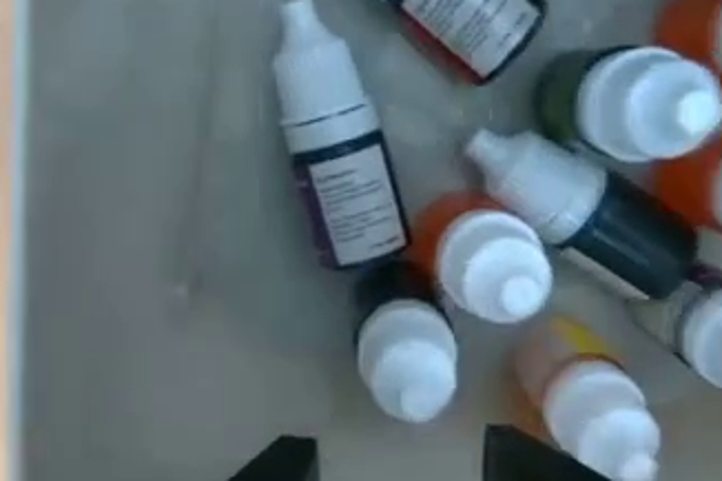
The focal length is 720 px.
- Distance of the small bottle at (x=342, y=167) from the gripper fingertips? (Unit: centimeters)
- 5 cm.
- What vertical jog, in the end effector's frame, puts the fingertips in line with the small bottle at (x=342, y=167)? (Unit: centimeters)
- Up: 4 cm.
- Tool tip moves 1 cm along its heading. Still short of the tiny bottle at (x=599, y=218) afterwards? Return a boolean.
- True
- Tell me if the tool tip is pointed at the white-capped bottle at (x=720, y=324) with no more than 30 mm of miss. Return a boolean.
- False
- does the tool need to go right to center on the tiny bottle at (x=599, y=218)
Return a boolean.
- True
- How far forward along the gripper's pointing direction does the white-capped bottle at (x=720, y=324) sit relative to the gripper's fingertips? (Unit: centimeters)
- 2 cm.
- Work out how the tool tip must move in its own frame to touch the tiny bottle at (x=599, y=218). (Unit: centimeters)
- Right: 4 cm, up: 3 cm, forward: 3 cm.
